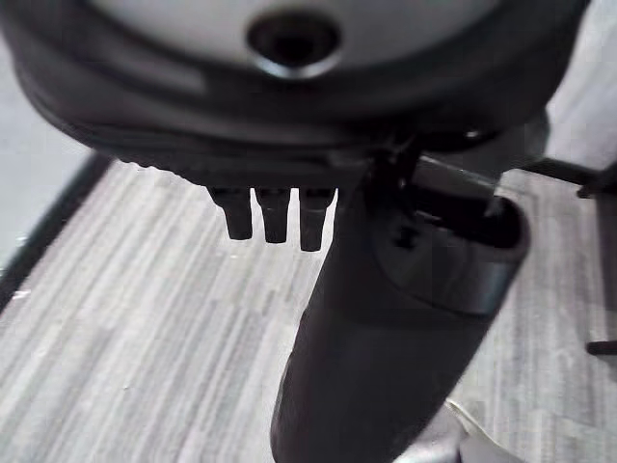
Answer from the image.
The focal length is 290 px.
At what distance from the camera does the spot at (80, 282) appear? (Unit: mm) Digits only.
664
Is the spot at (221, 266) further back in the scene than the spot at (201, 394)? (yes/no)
yes
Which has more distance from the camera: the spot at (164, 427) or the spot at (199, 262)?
spot at (199, 262)
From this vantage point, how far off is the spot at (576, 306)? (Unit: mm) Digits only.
601
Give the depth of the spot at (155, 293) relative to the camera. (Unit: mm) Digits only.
647
